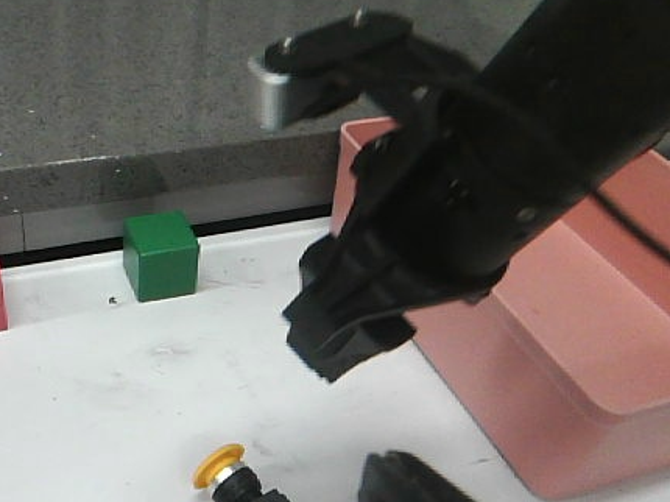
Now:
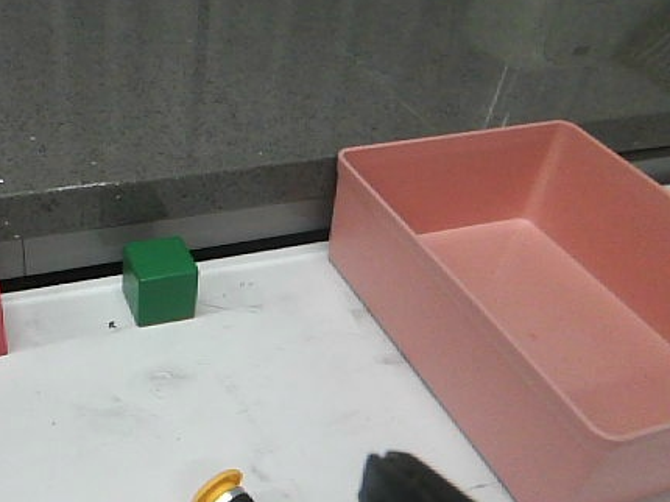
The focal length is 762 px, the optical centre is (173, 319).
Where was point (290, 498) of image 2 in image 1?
[292, 472]
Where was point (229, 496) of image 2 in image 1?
[230, 471]
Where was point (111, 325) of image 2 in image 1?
[112, 300]
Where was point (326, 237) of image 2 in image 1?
[329, 213]
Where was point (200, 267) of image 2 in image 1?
[201, 242]
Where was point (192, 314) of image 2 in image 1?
[193, 289]
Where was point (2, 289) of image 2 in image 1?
[2, 264]
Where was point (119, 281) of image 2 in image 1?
[119, 256]
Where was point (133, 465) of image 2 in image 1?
[134, 440]
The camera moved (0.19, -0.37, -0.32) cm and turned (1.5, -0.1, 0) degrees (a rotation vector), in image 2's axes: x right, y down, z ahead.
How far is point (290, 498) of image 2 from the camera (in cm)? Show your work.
In image 1: (292, 472)
Lens distortion: small
Without the rotation = (292, 472) rotated by (-1.5, 0.1, 0) degrees = (294, 493)
Shift in y = 493 - 498 = -5 px, too small to triangulate
Estimated depth ≈ 49.1 cm
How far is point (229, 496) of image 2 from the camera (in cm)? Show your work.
In image 1: (230, 471)
Lens distortion: small
Without the rotation = (230, 471) rotated by (-1.5, 0.1, 0) degrees = (232, 492)
Shift in y = 492 - 496 = -4 px, too small to triangulate
Estimated depth ≈ 44.6 cm
